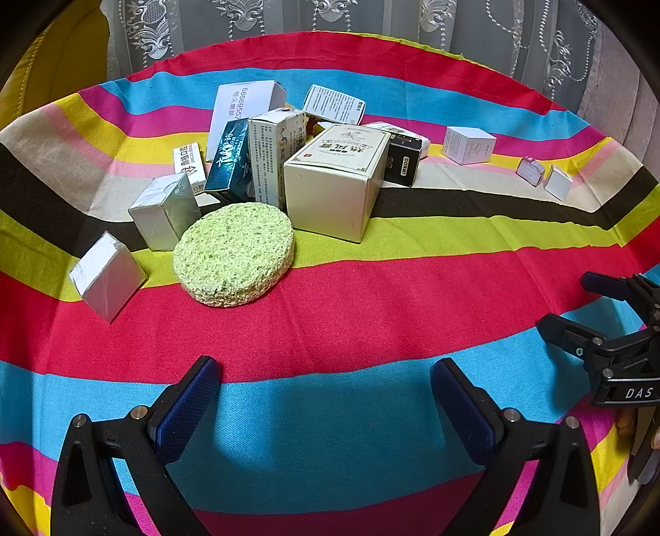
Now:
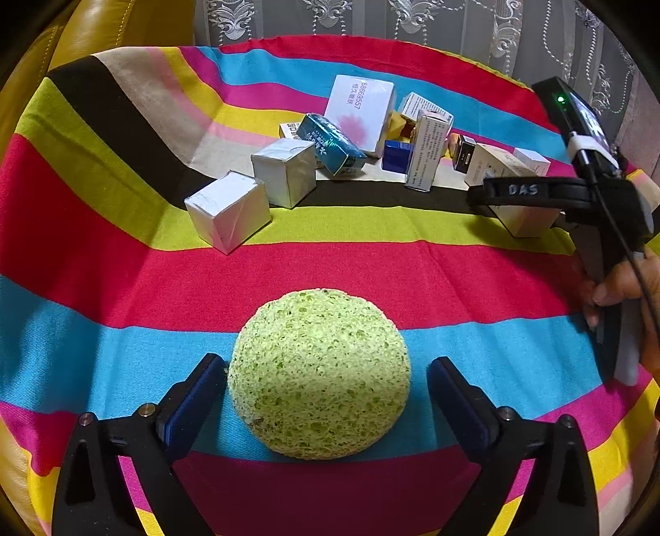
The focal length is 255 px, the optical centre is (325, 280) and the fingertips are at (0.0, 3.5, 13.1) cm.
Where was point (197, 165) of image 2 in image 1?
[95, 211]
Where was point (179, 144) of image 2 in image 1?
[77, 195]
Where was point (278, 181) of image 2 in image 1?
[161, 225]
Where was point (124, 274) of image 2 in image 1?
[42, 326]
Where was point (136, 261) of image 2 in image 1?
[49, 313]
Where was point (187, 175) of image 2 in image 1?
[86, 223]
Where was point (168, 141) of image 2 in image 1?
[65, 195]
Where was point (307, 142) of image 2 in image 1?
[184, 171]
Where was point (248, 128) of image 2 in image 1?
[146, 159]
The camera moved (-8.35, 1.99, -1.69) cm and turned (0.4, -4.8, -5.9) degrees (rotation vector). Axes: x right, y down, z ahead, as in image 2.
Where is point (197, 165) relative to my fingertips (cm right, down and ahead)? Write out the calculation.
In image 1: (95, 211)
Lens distortion: too large to triangulate
Depth ~ 20.3 cm
Right of the camera ~ -12.2 cm
Down from the camera ~ -11.0 cm
Offset = (right, down, depth) - fingertips = (-12.2, -11.0, 20.3) - (0.0, 3.5, 13.1) = (-12.2, -14.5, 7.2) cm
Between the fingers? no
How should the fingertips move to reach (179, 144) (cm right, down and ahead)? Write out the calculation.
In image 1: (77, 195)
Lens distortion: too large to triangulate
Depth ~ 18.4 cm
Right of the camera ~ -13.7 cm
Down from the camera ~ -12.7 cm
Offset = (right, down, depth) - fingertips = (-13.7, -12.7, 18.4) - (0.0, 3.5, 13.1) = (-13.7, -16.2, 5.3) cm
Between the fingers? no
